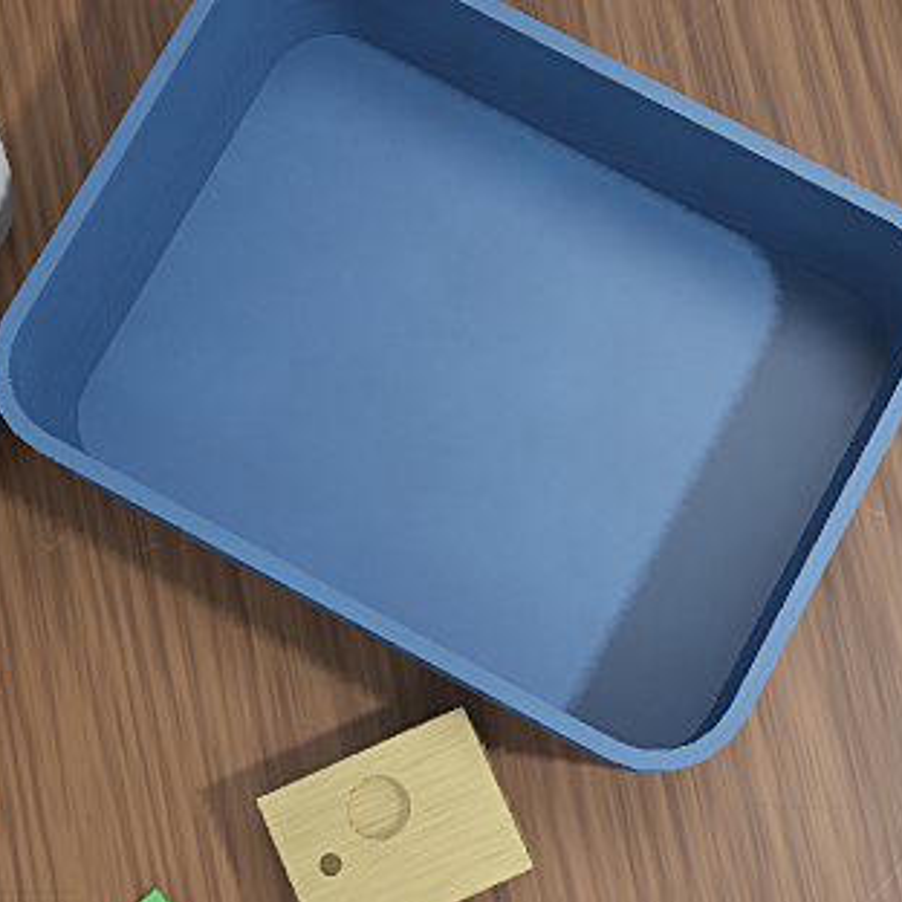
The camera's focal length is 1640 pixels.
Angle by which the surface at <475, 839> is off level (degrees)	0°
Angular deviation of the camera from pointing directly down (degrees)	12°
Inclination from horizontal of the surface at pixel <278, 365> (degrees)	0°
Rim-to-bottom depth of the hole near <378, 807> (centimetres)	0.6 cm
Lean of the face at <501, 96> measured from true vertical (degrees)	1°
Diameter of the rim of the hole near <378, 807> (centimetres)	1.9 cm
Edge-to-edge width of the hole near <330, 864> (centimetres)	0.7 cm
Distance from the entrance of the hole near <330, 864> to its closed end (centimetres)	1.0 cm
